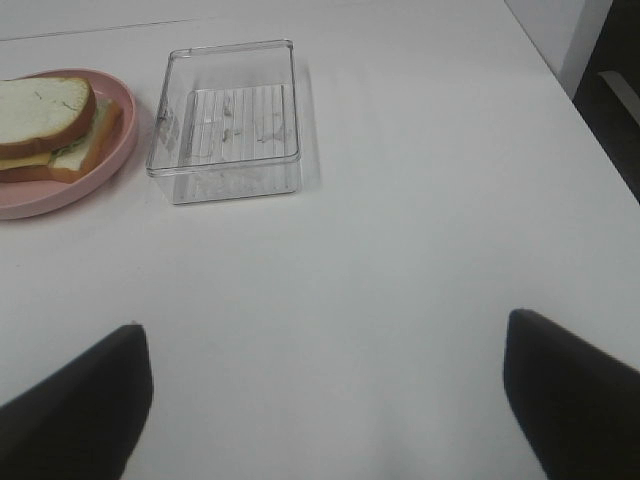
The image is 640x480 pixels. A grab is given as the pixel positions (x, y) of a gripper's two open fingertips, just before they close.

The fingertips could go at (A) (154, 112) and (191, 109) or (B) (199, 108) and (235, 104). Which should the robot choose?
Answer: A

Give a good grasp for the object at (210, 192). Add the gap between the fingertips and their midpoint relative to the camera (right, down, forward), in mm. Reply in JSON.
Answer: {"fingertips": [[150, 125], [188, 124]], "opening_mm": 38, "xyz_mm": [-149, -97, 499]}

